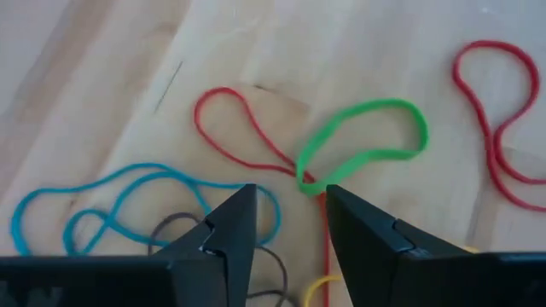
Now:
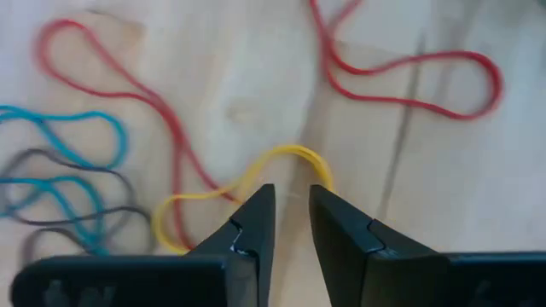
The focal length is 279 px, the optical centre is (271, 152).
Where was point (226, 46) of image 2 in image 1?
[385, 138]
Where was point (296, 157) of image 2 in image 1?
hidden
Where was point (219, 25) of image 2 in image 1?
[378, 117]
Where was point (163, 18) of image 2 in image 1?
[323, 103]
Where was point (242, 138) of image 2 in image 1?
hidden
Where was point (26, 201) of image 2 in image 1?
hidden
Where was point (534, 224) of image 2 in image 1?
out of view
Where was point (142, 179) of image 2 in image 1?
[291, 263]
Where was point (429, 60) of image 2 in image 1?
out of view
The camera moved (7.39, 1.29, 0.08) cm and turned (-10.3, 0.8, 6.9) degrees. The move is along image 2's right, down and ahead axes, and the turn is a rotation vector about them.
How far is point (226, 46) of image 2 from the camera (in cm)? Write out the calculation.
In image 1: (385, 138)
Lens distortion: small
Without the rotation = (385, 138) rotated by (10.3, -0.8, -6.9) degrees = (378, 73)
Disparity in x = 378 - 226 = 152 px
Pixels from centre = 378 - 271 = 107 px
Depth = (focal length * move right - pixels from centre * move ahead) / disparity = (279 * 7.39 - 107 * 0.08) / 152 = (2061.81 - 8.56) / 152 = 2053.25 / 152 = 13.5 cm
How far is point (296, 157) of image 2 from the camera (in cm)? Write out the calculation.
In image 1: hidden, so can't triangulate
Depth by eye: about 13.0 cm
